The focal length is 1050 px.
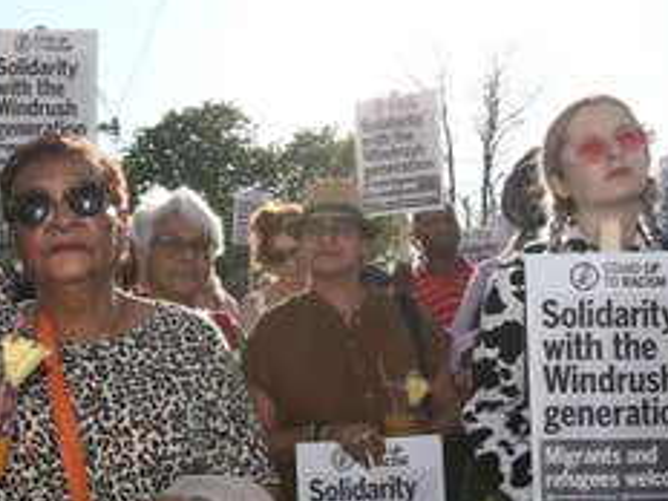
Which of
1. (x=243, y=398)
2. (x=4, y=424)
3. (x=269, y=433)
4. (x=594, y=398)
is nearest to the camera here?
(x=4, y=424)

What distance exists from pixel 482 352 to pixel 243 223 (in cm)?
926

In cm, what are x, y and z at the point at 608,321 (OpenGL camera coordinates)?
(72, -19, -283)

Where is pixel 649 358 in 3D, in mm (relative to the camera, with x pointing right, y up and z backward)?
(824, -290, -2838)

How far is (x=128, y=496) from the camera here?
200 centimetres

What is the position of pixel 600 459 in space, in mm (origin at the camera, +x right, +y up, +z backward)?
(690, -548, -2779)

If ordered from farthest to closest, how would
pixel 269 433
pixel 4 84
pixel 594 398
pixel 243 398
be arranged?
pixel 4 84 > pixel 269 433 > pixel 594 398 > pixel 243 398

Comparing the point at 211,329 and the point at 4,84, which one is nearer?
the point at 211,329

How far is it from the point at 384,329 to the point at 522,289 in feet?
3.27

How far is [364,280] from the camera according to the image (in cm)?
479

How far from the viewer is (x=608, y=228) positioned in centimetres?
286

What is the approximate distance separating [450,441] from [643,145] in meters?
1.94

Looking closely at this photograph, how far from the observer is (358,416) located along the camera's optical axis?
3.77 metres

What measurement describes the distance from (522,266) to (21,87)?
395 centimetres

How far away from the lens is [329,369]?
3.79 meters

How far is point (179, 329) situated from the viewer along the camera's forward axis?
2.21 meters

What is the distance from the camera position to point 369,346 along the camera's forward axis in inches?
154

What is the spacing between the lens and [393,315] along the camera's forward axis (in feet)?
13.1

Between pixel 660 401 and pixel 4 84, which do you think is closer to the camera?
pixel 660 401

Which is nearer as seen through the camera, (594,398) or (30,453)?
(30,453)

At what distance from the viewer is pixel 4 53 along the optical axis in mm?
6052

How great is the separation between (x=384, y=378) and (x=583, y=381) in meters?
1.16

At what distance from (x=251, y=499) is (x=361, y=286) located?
2.29 meters
